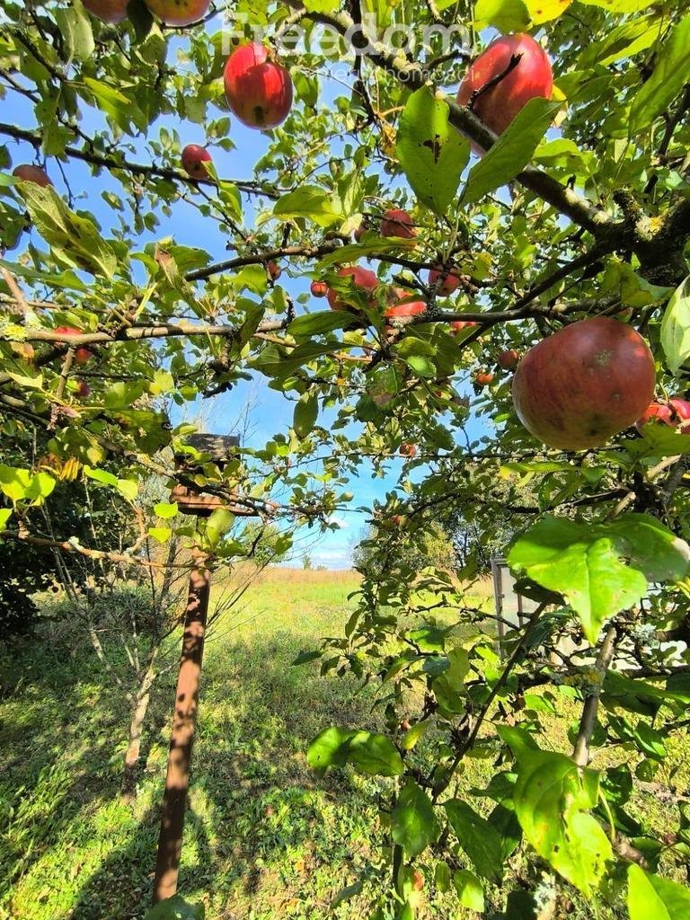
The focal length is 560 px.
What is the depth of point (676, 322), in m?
0.27
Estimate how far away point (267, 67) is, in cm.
43.3
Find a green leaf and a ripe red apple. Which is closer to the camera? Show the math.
Green leaf: pixel (561, 816), depth ≈ 25.2 cm
Ripe red apple: pixel (584, 383), depth ≈ 31.6 cm
Depths: 25.2 < 31.6
Answer: green leaf
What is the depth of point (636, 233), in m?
0.31
